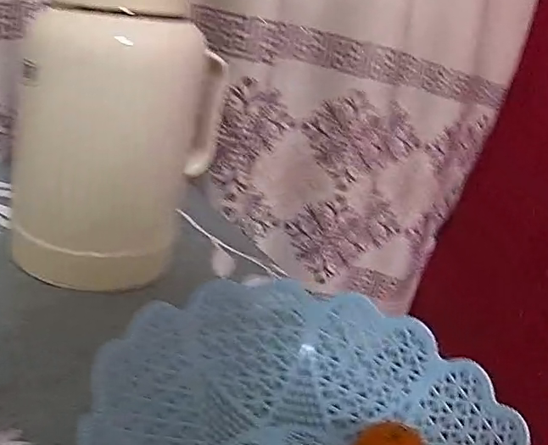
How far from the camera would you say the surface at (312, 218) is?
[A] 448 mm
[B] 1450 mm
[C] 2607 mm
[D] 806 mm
[D]
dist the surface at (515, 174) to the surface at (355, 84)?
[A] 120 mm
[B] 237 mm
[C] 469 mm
[C]
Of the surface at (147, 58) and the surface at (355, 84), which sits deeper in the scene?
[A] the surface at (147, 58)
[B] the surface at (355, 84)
[B]
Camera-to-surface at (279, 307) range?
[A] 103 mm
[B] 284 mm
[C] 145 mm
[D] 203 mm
[B]
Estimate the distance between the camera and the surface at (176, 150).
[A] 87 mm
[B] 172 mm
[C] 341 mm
[C]
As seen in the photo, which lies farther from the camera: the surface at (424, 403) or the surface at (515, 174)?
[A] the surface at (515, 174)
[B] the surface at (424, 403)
[A]
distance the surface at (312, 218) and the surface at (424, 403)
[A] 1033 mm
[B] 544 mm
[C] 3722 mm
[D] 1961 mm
[B]
